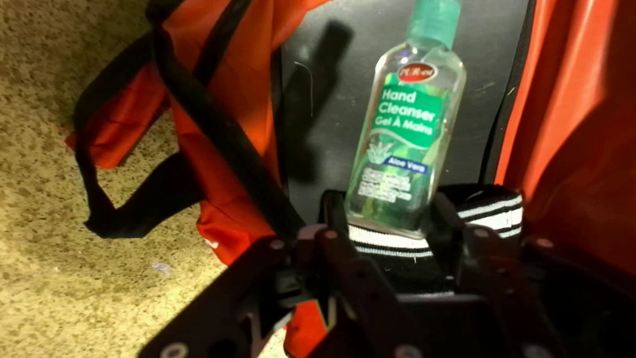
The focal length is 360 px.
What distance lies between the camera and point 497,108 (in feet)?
1.124

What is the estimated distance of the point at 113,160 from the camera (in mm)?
277

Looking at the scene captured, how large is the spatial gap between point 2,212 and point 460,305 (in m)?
0.367

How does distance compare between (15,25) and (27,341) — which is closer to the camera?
(15,25)

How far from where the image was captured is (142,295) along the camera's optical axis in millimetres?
367

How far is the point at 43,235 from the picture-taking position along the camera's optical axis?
12.57 inches

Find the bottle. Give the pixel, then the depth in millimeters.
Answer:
[405, 134], 148 millimeters

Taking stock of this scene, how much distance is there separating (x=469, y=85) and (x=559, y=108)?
8.3cm

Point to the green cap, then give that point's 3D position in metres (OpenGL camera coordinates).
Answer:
(434, 20), at (0.048, 0.068, -0.154)

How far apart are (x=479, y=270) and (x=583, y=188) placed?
294 mm

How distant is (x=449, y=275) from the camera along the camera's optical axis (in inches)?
5.55

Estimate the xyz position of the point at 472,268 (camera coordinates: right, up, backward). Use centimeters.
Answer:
(4.6, -2.7, -10.9)

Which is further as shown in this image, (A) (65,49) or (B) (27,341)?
(B) (27,341)

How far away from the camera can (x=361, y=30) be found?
0.289 metres

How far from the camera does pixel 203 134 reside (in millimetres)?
230

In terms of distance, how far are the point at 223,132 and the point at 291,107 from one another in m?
0.096

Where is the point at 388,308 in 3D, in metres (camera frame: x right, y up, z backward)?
(0.016, -0.029, -0.083)

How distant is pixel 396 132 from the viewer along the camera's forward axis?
0.149 m

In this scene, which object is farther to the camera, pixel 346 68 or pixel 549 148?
pixel 549 148
